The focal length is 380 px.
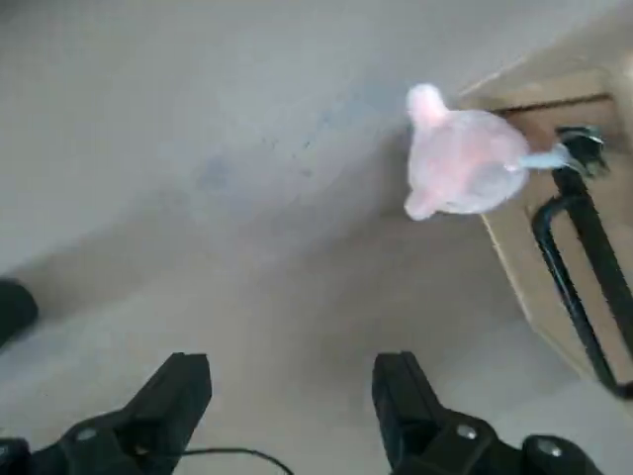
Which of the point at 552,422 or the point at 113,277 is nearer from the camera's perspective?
the point at 113,277

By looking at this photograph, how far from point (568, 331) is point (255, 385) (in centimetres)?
42.2

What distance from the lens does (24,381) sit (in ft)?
1.944

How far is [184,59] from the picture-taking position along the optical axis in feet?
1.527

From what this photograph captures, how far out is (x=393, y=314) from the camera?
21.46 inches

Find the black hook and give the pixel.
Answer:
(597,242)

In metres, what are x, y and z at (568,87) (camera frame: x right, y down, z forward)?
(0.143, -0.088, 0.217)

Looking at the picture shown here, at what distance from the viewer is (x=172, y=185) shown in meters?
0.506

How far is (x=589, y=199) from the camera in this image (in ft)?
0.793

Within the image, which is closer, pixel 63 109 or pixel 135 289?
pixel 63 109

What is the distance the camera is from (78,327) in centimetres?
56.4

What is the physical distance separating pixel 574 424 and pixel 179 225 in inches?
26.09

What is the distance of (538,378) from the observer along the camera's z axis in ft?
1.861

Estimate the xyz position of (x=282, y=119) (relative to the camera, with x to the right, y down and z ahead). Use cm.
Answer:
(-4.7, -15.4, 48.1)

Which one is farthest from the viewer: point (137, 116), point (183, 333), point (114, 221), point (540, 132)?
point (183, 333)

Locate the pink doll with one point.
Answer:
(460, 163)

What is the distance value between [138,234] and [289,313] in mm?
235

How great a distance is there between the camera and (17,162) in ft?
1.654

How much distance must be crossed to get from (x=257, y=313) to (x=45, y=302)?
0.314 metres
